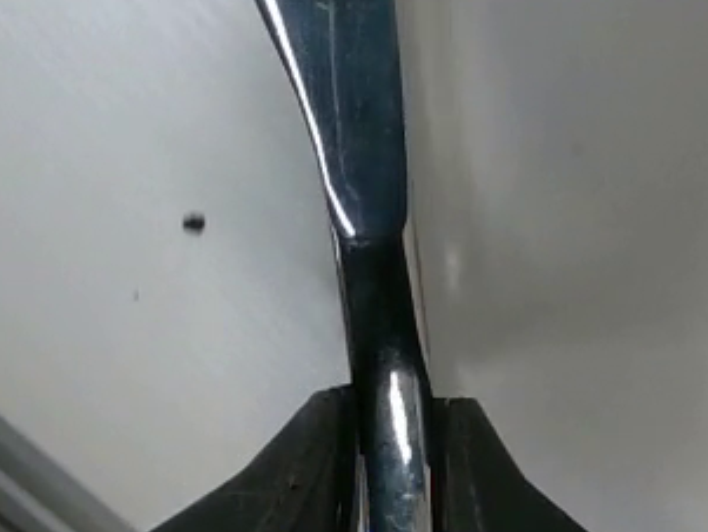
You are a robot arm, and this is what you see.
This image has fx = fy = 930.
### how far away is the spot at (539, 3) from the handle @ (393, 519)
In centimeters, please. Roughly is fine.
approximately 8 centimeters

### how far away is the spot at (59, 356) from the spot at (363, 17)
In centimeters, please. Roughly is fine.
approximately 9 centimeters

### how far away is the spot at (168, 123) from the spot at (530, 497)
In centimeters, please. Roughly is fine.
approximately 8 centimeters

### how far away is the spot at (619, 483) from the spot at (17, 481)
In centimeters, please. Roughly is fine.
approximately 12 centimeters

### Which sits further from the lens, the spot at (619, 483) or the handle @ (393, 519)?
the spot at (619, 483)

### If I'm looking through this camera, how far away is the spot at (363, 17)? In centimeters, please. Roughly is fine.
approximately 12 centimeters

